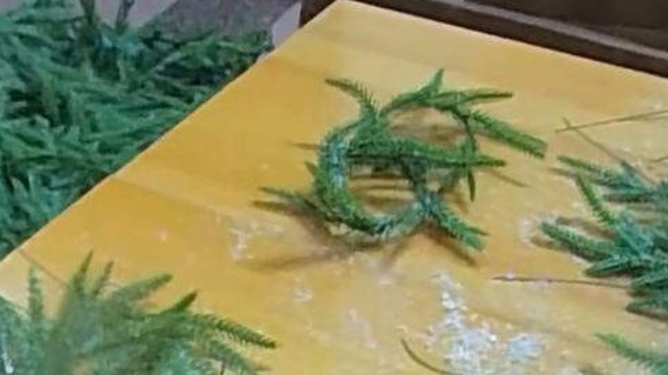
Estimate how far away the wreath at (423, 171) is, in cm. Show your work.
Endpoints: (263, 189), (545, 143)
Real size ≈ 17.8 cm
Size in pixels = √((545 - 263)² + (189 - 143)²) = 286 px
Focal length ≈ 870 px
Depth = focal length × real size / size in pixels = 870 × 17.8 / 286 = 54.1 cm
